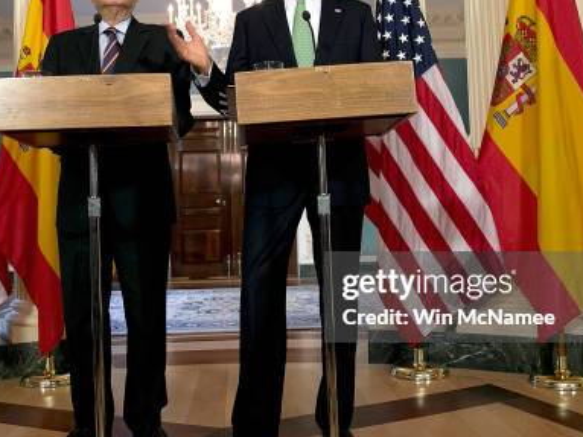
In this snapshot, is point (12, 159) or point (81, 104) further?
point (12, 159)

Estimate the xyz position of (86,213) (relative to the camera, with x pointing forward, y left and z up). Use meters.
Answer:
(2.07, 0.67, 0.01)

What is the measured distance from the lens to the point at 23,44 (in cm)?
307

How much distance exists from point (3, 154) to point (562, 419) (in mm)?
2622

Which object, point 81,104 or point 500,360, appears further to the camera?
point 500,360

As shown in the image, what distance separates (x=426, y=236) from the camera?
3087 mm

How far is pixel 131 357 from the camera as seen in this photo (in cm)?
214

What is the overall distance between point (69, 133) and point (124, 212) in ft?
1.72

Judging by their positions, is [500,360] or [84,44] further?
[500,360]

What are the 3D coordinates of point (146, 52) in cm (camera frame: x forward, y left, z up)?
(209, 48, 55)

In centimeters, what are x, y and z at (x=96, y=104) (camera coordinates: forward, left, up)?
(150, 47, 27)

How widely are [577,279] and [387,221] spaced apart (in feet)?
2.83

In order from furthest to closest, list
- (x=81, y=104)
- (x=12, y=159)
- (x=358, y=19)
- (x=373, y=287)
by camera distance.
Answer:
(x=373, y=287), (x=12, y=159), (x=358, y=19), (x=81, y=104)

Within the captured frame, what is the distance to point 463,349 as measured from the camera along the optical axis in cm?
346

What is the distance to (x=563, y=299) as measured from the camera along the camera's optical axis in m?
3.00

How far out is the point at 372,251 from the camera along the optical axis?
343 inches

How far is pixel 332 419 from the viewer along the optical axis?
1.71m

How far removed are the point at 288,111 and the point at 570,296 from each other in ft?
6.64

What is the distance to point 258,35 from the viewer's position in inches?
80.3

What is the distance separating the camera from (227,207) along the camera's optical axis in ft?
27.0

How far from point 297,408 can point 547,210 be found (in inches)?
55.5

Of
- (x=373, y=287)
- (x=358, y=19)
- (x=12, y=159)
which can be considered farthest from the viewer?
(x=373, y=287)

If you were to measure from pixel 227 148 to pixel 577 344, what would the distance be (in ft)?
18.7
